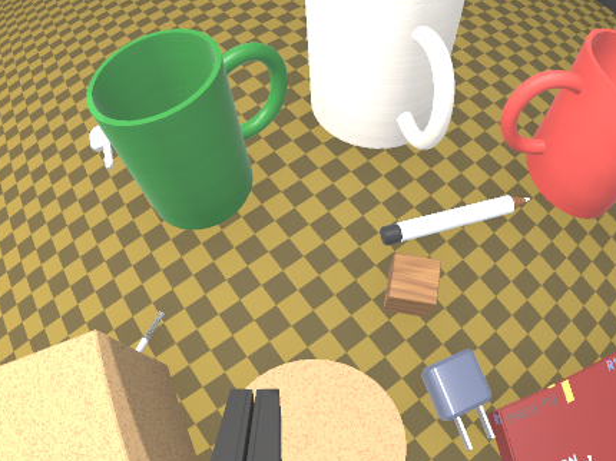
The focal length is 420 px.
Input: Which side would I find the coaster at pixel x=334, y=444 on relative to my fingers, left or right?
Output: right
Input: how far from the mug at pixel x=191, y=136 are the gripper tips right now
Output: 11.7 centimeters
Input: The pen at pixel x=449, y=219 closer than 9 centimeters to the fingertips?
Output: nope
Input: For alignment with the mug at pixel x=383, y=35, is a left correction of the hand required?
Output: nope
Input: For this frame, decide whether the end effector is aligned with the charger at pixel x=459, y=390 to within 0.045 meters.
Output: nope
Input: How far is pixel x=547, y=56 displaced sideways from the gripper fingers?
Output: right 22.8 centimeters
